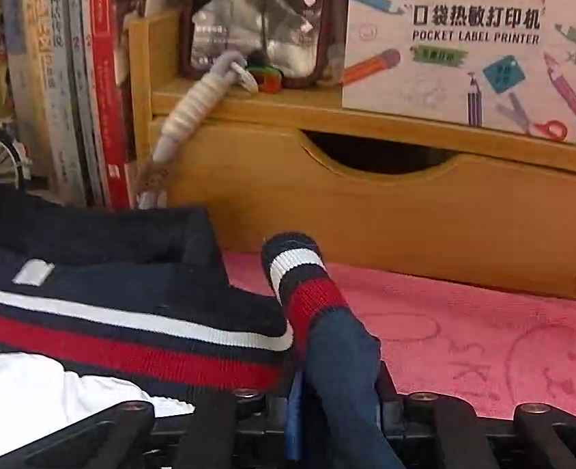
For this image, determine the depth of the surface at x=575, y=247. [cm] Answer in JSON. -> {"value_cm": 23.3}
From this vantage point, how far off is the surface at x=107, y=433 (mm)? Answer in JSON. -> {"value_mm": 84}
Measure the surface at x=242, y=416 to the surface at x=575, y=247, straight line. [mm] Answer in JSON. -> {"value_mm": 209}
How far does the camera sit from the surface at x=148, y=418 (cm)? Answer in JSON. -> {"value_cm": 8.9}
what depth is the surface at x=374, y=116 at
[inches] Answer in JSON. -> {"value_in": 9.2}
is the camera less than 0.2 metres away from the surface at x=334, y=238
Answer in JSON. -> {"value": false}
